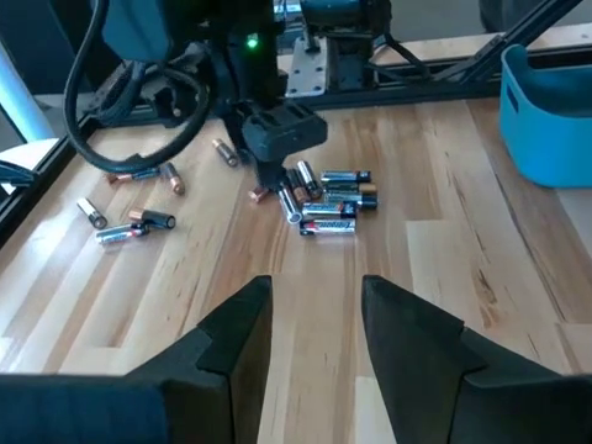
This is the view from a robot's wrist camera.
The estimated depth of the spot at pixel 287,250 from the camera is 14 in.
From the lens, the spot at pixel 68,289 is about 14 in away.
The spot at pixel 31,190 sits 18 in from the camera.
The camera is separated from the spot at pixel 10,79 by 78 in.
